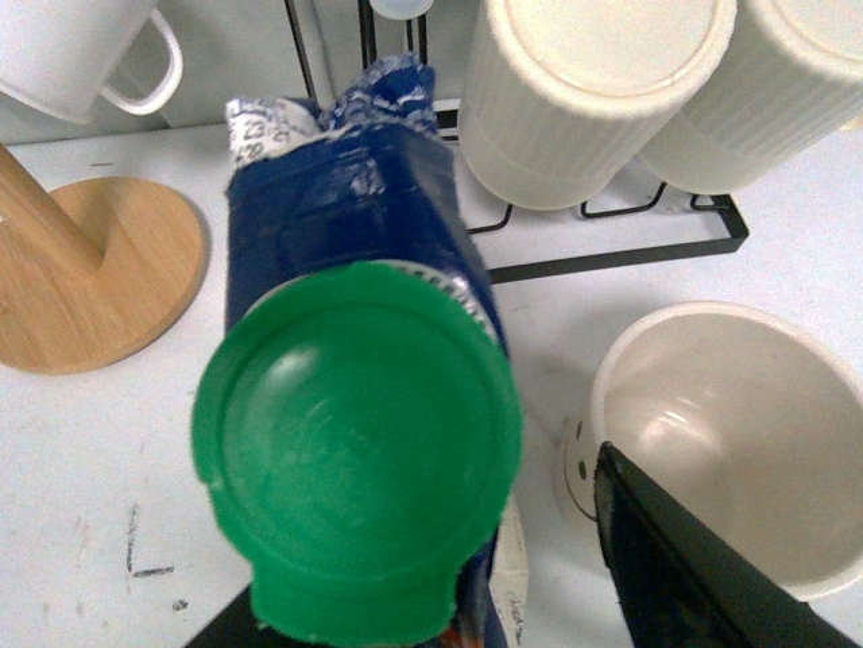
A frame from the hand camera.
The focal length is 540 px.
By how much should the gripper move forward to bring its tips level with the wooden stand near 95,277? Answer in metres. 0.183 m from the fingertips.
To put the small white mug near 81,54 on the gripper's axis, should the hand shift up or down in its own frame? It's up in the gripper's frame.
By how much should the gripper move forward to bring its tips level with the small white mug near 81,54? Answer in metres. 0.149 m from the fingertips.
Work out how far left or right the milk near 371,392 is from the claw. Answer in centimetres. About 1.5 cm to the left.
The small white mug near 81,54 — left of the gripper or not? Yes
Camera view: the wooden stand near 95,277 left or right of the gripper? For the wooden stand near 95,277, it's left.
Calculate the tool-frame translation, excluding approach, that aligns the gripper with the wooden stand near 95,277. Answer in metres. Move 0.187 m to the left and 0.047 m down.
